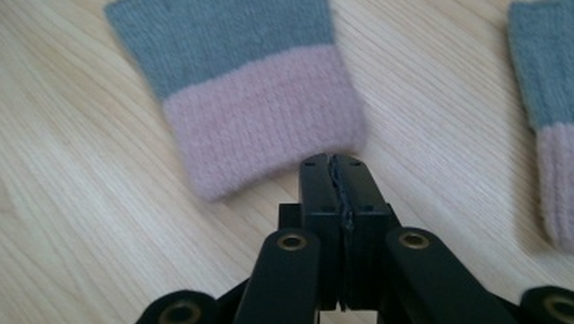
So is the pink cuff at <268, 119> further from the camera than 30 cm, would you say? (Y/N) N
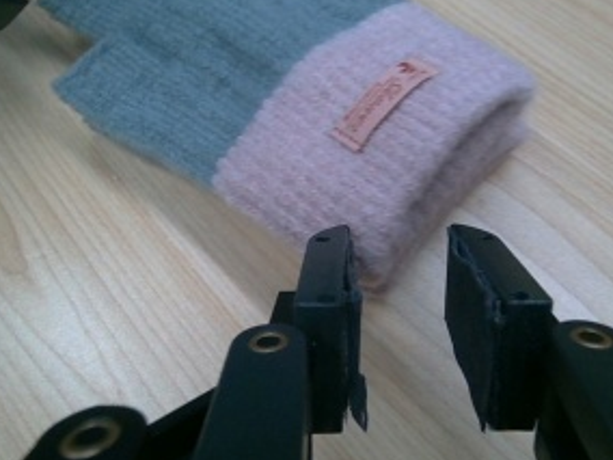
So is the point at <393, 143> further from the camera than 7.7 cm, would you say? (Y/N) Y
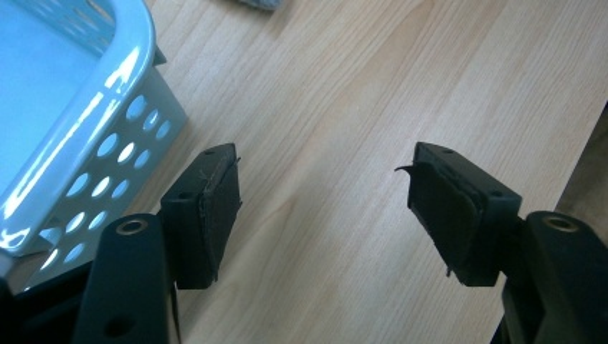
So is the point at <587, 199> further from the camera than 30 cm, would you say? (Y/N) N
